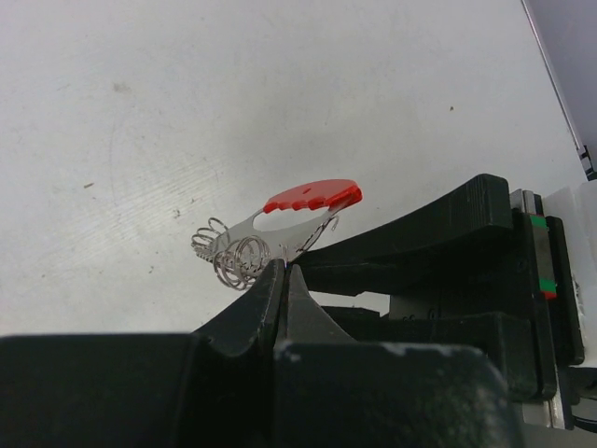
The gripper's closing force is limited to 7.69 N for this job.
1. Measure how far point (298,87) and the white table at (187,112) are from each other. Tell me briefly.
156 mm
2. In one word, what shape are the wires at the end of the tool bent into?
Loops
3. Check the photo: how much farther is point (77,25) than point (548,272)? Answer in a sentence.
Point (77,25) sits 328 mm further back.
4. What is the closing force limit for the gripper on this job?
The closing force limit is 7.69 N.
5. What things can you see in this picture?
A black gripper, a metal tool with a red handle and wire loops, and a pale, marked surface are in view.
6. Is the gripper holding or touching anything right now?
Yes, its fingertips appear to be touching a metal tool with looped wire and a red grip.
